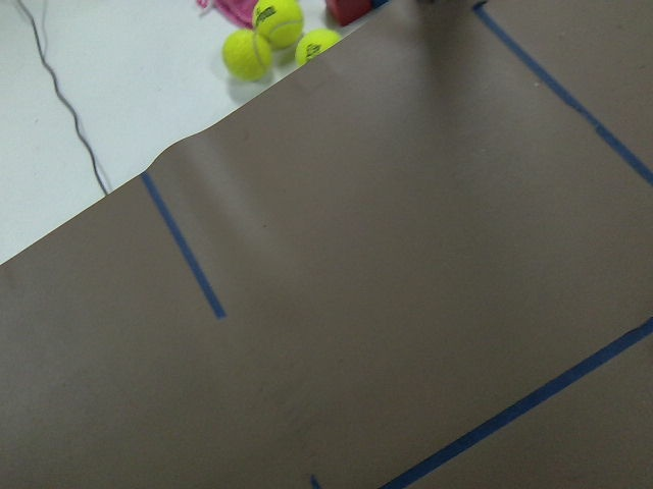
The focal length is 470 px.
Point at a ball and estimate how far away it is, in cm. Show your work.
Location: (246, 50)
Opposite edges: (246, 30), (246, 79)
Span in the image = 79 - 30 = 49 px
Actual span: about 6.1 cm
Depth = focal length * actual span / span in the image = 470 * 6.1 / 49 = 58.5 cm
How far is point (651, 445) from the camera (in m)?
0.361
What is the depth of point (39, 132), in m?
0.709
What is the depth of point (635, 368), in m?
0.377
